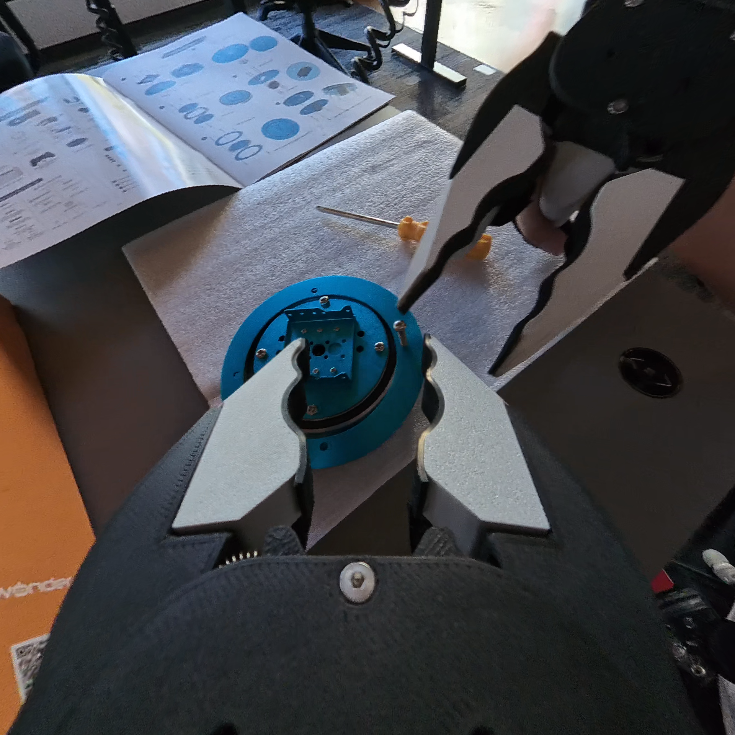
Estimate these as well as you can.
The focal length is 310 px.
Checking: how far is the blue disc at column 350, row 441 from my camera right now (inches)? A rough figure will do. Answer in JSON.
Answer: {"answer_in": 6}
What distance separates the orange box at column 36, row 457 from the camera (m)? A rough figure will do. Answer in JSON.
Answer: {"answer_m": 0.16}
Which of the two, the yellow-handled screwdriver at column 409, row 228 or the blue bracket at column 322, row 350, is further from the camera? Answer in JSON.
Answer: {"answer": "yellow-handled screwdriver"}
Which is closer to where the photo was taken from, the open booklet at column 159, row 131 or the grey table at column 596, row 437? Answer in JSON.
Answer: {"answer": "grey table"}
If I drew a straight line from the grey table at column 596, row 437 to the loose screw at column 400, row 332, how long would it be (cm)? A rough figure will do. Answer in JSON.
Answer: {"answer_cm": 13}
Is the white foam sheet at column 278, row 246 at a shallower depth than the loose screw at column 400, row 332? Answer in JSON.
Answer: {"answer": false}
